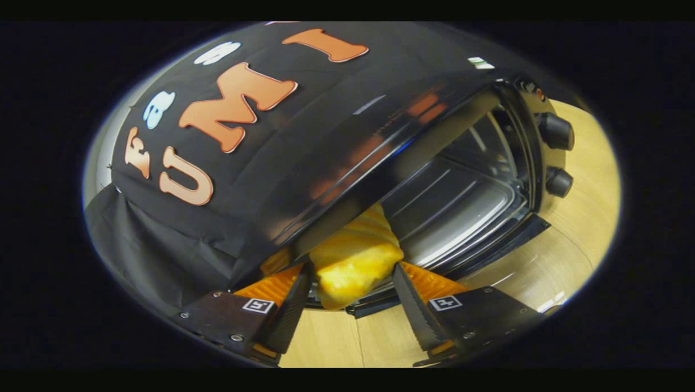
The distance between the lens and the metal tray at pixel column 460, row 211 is 17 cm.
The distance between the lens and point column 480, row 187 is 16 cm.
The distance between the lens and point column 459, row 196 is 18 cm.
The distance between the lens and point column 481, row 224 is 15 cm.
